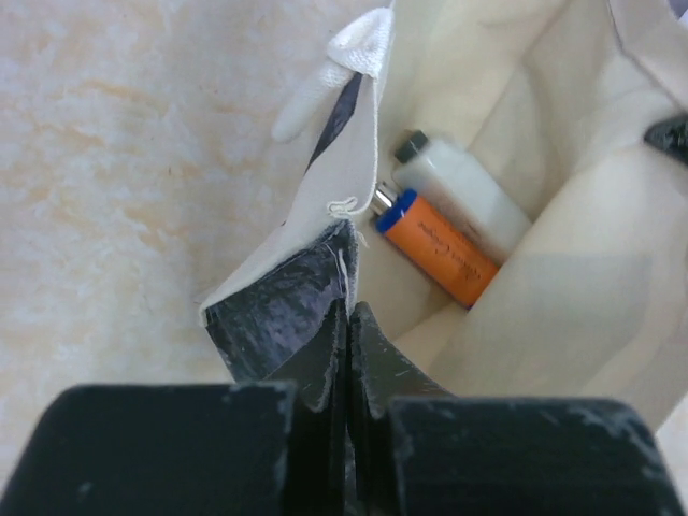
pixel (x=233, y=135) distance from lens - 16 inches.
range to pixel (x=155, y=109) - 16 inches.
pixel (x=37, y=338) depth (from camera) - 14 inches.
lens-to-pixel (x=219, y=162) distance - 16 inches.
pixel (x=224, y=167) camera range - 16 inches.
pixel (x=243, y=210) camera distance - 16 inches.
